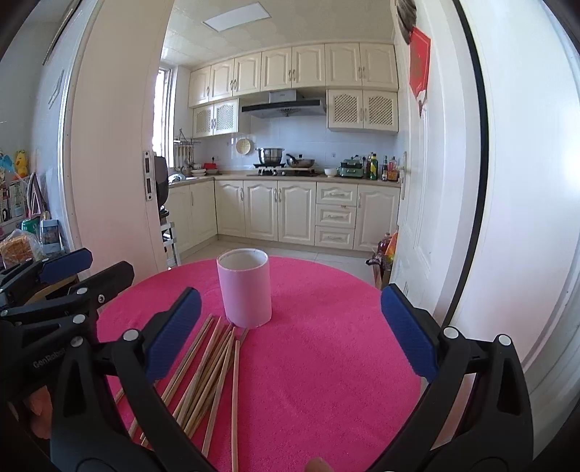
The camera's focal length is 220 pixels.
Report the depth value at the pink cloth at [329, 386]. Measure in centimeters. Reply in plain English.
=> The distance from the camera to the pink cloth at [329, 386] comes out to 21.7cm.
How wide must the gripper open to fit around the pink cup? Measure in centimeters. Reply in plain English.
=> The real width of the pink cup is roughly 7.5cm.
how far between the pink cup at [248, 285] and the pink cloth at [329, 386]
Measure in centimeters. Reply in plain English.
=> Straight-line distance, the pink cup at [248, 285] to the pink cloth at [329, 386]: 17.7cm.
